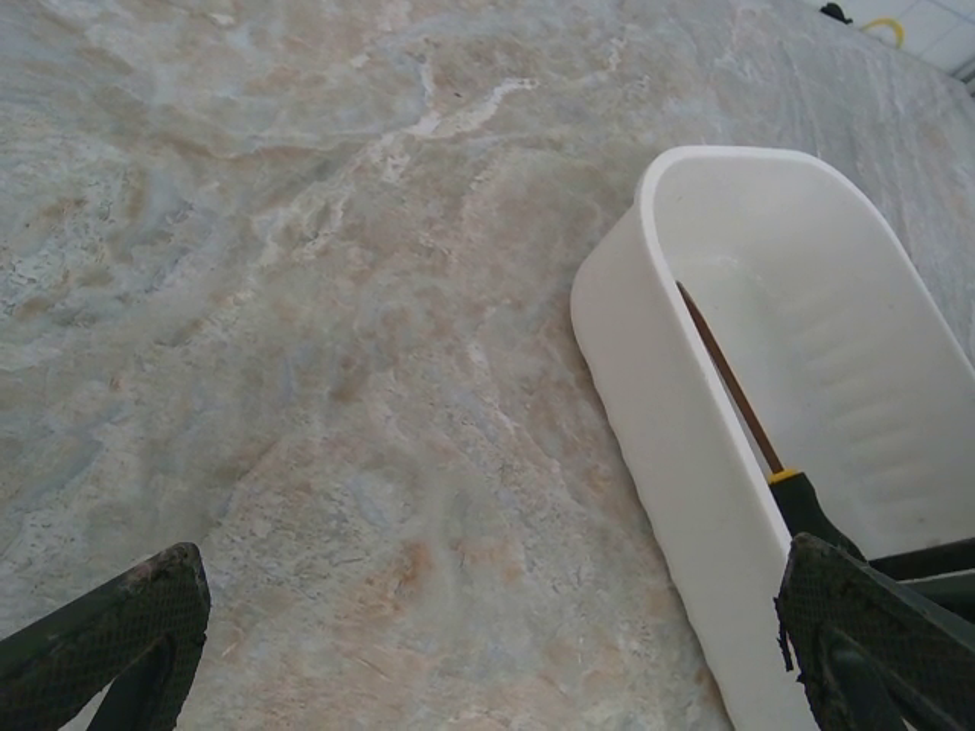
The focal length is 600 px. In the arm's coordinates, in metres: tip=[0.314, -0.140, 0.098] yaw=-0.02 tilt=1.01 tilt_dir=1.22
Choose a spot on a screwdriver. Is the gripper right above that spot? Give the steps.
Screwdriver: at (794, 494)
Going straight down, the gripper lands at: (342, 609)
Gap right in the picture ≈ 0.175 m
Gap up in the picture ≈ 0.047 m
Picture right, in the arm's axes = (cos(yaw), sin(yaw)) = (cos(-0.02), sin(-0.02)) = (1.000, -0.020)
Picture up, in the arm's axes = (-sin(yaw), cos(yaw)) = (0.020, 1.000)
Move = gap right × picture right + gap up × picture up = 0.175 × (1.000, -0.020) + 0.047 × (0.020, 1.000) = (0.176, 0.043) m
Target = tip + move = (0.314, -0.140) + (0.176, 0.043) = (0.490, -0.097) m
Length of the move = √(0.176² + 0.043²) = 0.181 m
Lined up (within 0.02 m)? 0.181 ≥ 0.02, so no
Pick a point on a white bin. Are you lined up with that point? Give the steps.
White bin: at (855, 373)
Going straight down, the gripper lands at: (342, 609)
Gap right in the picture ≈ 0.235 m
Gap up in the picture ≈ 0.112 m
Picture right, in the arm's axes = (cos(yaw), sin(yaw)) = (cos(-0.02), sin(-0.02)) = (1.000, -0.020)
Picture up, in the arm's axes = (-sin(yaw), cos(yaw)) = (0.020, 1.000)
Move = gap right × picture right + gap up × picture up = 0.235 × (1.000, -0.020) + 0.112 × (0.020, 1.000) = (0.237, 0.107) m
Target = tip + move = (0.314, -0.140) + (0.237, 0.107) = (0.551, -0.033) m
Length of the move = √(0.237² + 0.107²) = 0.260 m
Lined up (within 0.02 m)? 0.260 ≥ 0.02, so no
